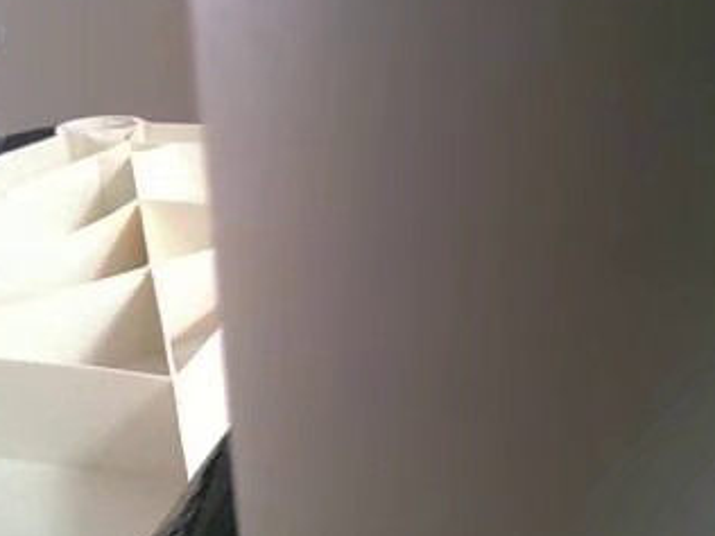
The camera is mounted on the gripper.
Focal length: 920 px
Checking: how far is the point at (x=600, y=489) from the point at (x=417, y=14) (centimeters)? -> Approximately 3.1 centimeters
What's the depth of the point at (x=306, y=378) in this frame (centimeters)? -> Approximately 6.2 centimeters
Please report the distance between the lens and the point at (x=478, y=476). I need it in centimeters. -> Approximately 5.8 centimeters
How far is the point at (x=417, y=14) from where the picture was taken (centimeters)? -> Approximately 5.2 centimeters
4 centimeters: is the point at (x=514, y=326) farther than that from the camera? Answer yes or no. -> Yes
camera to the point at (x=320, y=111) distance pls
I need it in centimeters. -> Approximately 5.7 centimeters
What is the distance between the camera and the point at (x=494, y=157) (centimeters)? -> Approximately 5.2 centimeters
